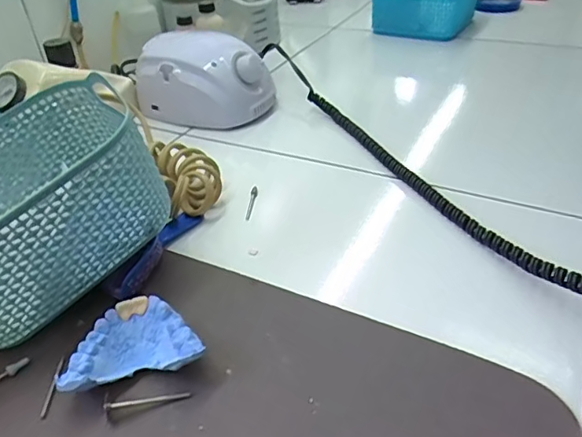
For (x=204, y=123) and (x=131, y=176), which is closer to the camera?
(x=131, y=176)

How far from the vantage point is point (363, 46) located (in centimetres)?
85.6

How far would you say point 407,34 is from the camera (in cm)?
73.6

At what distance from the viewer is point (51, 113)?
35.9cm

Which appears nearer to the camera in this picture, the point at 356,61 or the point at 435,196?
the point at 435,196

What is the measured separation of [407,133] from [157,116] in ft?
2.34

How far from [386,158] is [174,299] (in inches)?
9.08

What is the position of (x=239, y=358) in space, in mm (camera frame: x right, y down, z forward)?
(-30, 82, 295)

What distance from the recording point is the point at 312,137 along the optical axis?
0.59 meters

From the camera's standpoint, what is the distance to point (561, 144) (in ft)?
3.65

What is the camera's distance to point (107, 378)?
273mm

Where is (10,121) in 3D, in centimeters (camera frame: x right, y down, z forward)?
(-19.4, -6.7, 34.8)

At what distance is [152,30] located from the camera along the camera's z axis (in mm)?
670

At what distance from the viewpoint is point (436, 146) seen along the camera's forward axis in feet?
3.86

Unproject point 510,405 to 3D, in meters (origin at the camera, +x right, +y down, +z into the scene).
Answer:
(0.114, 0.098, 0.262)

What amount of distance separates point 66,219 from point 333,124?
32.8 centimetres

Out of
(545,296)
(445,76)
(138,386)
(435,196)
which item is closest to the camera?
(138,386)

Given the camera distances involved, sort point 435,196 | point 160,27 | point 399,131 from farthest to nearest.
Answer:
point 399,131 → point 160,27 → point 435,196

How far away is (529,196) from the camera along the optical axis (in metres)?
1.31

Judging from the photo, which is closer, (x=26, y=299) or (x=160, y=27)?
(x=26, y=299)

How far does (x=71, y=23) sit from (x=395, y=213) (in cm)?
44.9

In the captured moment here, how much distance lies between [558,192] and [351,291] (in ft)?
3.34

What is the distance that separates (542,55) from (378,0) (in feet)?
0.90
